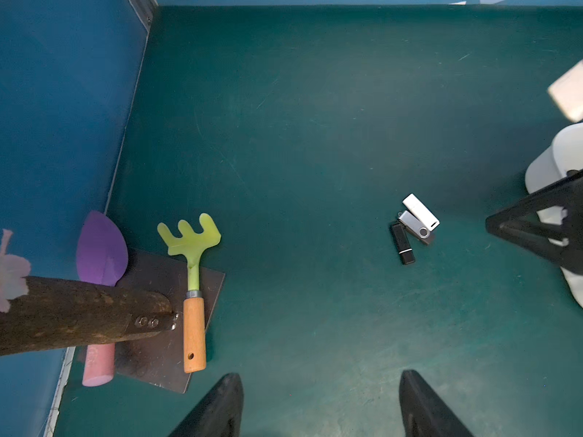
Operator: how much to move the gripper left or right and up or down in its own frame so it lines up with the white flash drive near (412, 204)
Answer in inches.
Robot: 5.0 to the right, then 1.6 down
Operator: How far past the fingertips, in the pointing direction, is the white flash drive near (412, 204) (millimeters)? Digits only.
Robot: 260
